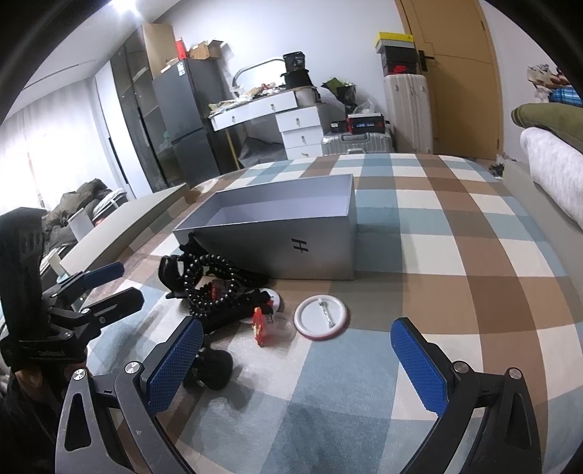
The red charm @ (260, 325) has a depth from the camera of 6 inches.
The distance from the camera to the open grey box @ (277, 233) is 7 inches.
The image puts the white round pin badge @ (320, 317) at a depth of 7 inches.
